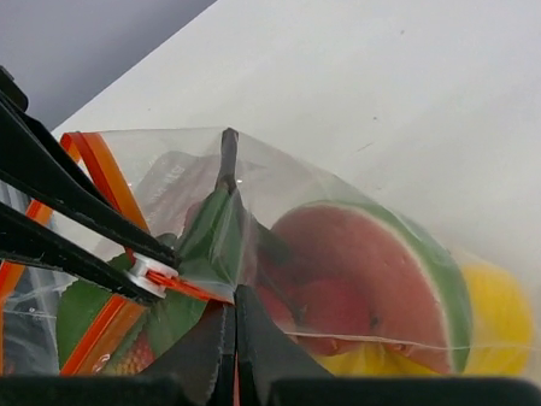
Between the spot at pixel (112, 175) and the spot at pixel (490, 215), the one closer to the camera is the spot at pixel (112, 175).
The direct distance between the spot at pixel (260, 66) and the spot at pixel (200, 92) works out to 8cm.
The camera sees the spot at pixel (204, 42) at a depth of 60cm.
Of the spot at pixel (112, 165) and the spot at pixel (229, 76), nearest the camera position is the spot at pixel (112, 165).
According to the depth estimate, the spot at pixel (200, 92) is 56cm from the camera.
